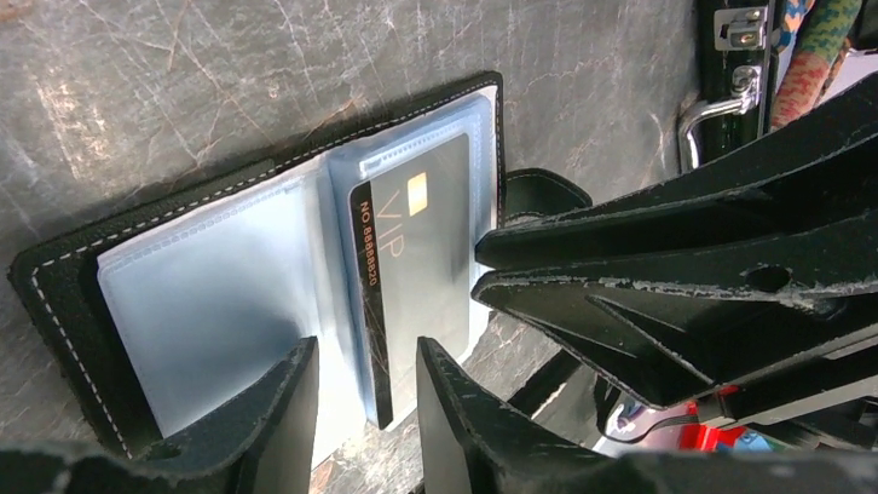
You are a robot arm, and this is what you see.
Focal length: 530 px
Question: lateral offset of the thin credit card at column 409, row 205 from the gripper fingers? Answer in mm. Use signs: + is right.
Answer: +12

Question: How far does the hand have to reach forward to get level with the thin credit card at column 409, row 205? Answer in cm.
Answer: 3.3

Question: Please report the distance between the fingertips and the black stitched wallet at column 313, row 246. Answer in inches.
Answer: 1.3

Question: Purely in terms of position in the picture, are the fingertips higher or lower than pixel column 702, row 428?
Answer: higher

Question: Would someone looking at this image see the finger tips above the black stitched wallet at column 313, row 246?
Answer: no

